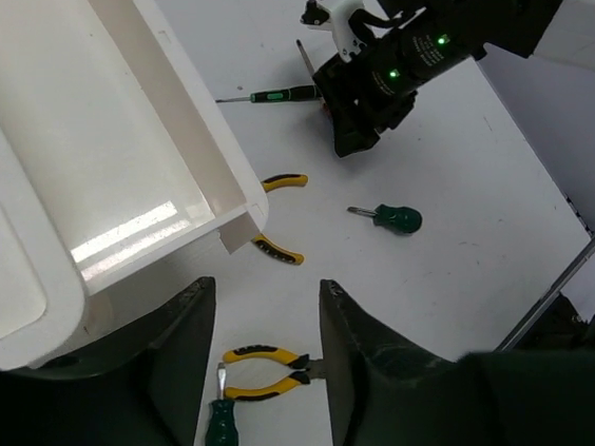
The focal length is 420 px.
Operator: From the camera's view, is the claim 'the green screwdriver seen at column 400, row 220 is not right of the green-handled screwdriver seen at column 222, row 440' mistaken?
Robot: yes
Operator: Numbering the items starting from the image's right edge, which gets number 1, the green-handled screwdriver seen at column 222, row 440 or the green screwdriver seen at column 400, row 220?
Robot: the green screwdriver
